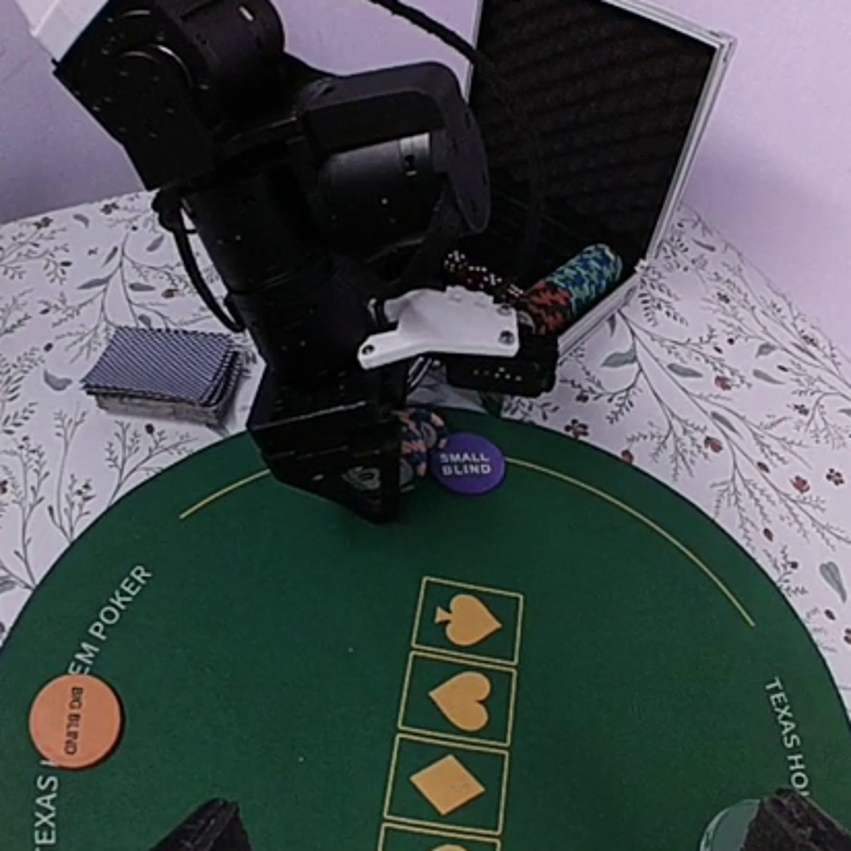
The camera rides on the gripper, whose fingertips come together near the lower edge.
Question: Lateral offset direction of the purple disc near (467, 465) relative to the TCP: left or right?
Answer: left

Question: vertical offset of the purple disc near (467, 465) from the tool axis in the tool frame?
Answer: 0.088 m down

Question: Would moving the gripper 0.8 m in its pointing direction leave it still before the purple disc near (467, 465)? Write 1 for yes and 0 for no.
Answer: 0

